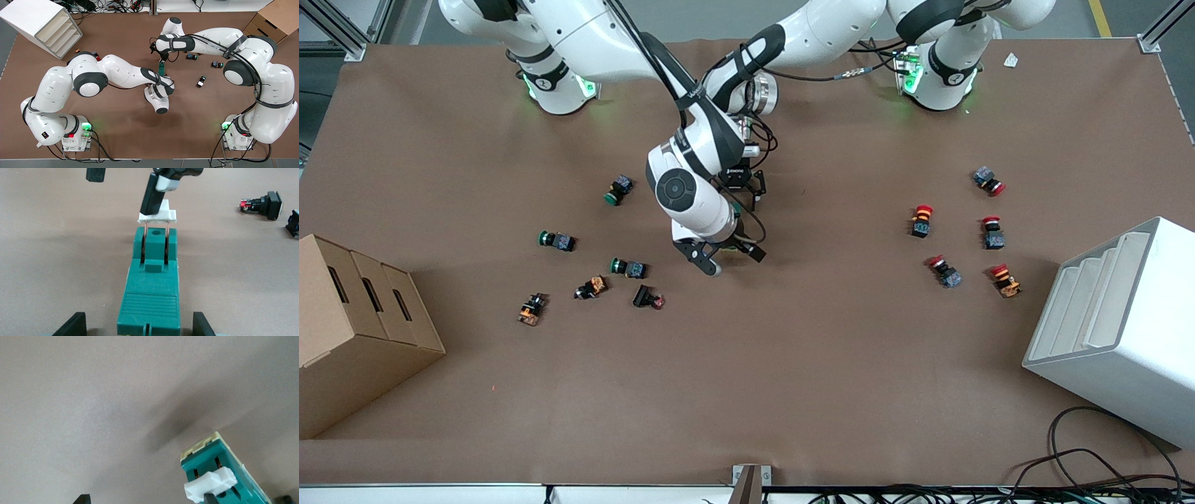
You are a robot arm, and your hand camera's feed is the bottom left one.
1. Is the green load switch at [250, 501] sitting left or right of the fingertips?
From what I can see, right.
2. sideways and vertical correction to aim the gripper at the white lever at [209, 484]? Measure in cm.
Needs 4.9 centimetres right and 1.6 centimetres up to point at the white lever at [209, 484].
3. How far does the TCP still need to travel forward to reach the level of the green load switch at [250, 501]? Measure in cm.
Estimated 0.6 centimetres.
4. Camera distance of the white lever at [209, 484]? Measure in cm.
Maybe 14.8 centimetres.
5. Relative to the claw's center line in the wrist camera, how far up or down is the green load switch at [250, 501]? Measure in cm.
0.7 centimetres down in the wrist view.
